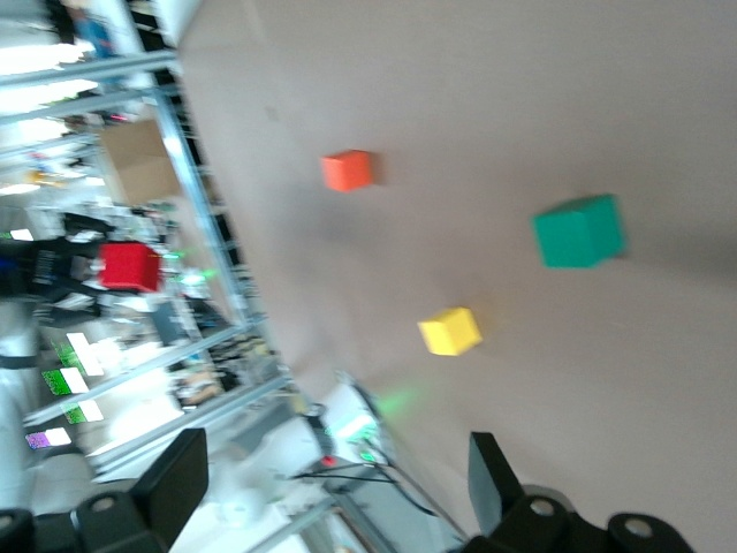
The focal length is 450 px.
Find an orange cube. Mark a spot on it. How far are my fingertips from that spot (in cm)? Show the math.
Where the fingertips would meet: at (342, 440), depth ≈ 16.4 cm
Orange cube: at (347, 169), depth ≈ 64.9 cm
Forward = object depth − fingertip depth = 64.9 − 16.4 = 48.5 cm
Right of the fingertips ≈ -2.4 cm
Down from the fingertips ≈ -21.8 cm
Straight-line distance = √(forward² + right² + down²) = √(48.5² + (-2.4)² + (-21.8)²) = 53.2 cm
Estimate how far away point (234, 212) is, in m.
1.460
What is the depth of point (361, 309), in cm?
89.6
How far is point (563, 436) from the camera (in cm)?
53.3
